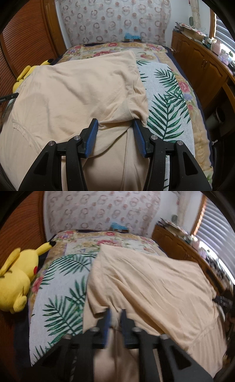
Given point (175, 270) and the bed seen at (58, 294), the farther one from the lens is point (175, 270).
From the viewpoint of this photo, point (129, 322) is 94 millimeters away.
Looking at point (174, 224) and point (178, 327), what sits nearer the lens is point (178, 327).
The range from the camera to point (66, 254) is 604 millimeters.
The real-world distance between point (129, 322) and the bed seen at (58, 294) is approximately 123 millimeters.
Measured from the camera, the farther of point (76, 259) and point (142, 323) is point (76, 259).
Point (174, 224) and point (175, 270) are 2099 millimeters apart.
